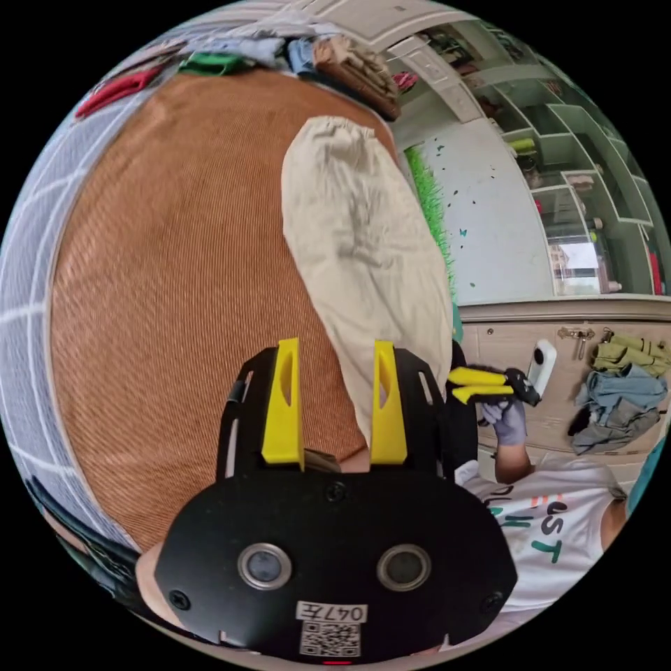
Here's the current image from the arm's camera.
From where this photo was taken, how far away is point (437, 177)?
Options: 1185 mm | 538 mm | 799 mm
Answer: 1185 mm
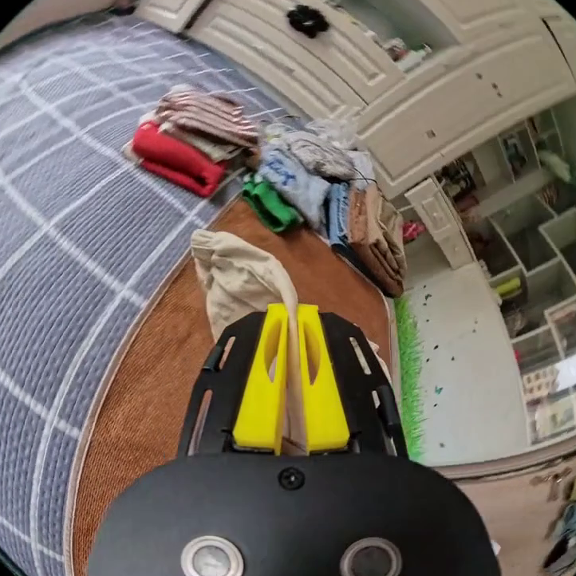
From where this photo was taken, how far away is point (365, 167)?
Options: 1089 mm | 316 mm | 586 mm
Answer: 1089 mm
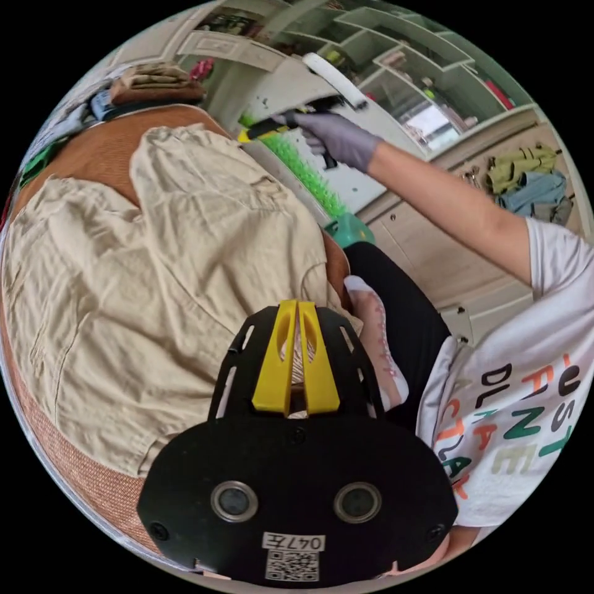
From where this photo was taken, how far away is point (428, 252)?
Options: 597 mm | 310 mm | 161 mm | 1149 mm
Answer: 1149 mm
